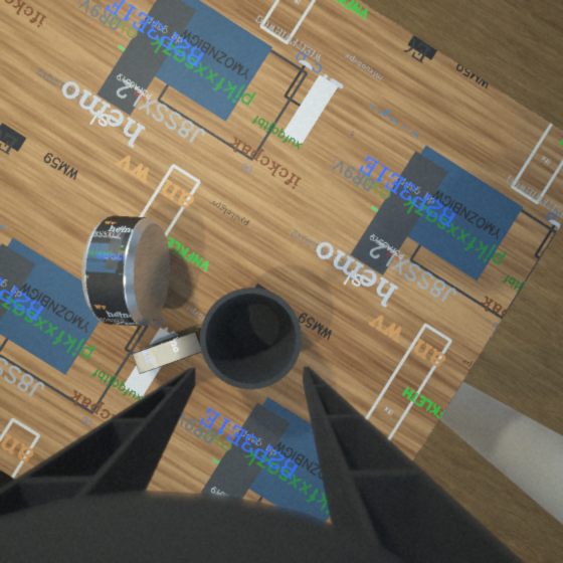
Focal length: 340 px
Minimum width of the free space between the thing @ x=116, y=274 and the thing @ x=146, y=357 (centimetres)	1.9
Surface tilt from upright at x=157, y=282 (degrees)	0
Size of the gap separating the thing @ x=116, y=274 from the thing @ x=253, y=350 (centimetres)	4.4
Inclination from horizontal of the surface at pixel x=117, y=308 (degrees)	39
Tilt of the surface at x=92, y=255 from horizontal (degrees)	12
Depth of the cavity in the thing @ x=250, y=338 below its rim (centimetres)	6.0
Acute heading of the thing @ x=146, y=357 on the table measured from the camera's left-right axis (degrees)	20
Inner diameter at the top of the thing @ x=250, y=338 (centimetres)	6.6
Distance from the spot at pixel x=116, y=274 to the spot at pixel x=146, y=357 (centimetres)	8.5
